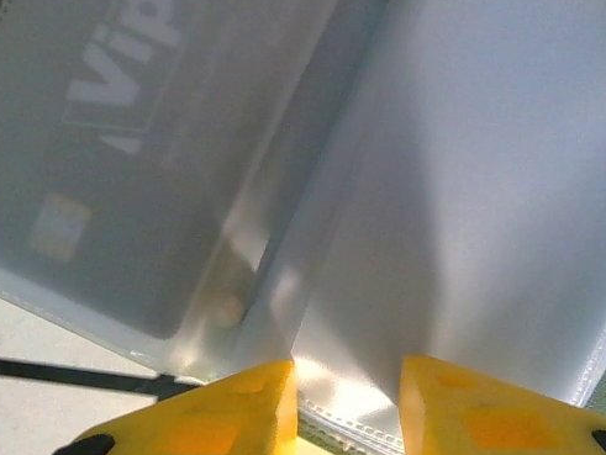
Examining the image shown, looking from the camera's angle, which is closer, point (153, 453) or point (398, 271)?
point (153, 453)

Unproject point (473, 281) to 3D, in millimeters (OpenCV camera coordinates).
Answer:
(32, 10, 89)

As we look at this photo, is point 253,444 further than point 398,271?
No

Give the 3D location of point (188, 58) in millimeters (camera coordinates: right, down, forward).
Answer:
(-22, -33, 94)

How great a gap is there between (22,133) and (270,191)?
0.165 feet

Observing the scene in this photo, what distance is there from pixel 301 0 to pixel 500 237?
5.8cm

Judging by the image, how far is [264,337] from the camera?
3.75 inches

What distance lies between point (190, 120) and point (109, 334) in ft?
0.149

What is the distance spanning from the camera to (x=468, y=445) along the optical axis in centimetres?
6.1

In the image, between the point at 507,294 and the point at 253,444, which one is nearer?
the point at 253,444

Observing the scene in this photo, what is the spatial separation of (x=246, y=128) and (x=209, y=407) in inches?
1.97

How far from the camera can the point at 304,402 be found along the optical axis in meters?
0.095

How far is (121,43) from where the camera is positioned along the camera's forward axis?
3.74 inches

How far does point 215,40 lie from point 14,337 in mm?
74

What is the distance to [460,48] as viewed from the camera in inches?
3.32

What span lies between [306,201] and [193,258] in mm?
25

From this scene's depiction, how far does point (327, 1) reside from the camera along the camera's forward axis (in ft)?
0.297

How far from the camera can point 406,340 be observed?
9.1 cm

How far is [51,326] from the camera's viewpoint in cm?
10.5

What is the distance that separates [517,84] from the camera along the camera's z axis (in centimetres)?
8.4

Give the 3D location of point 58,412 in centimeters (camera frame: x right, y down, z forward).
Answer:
(-5.1, 3.8, 10.6)
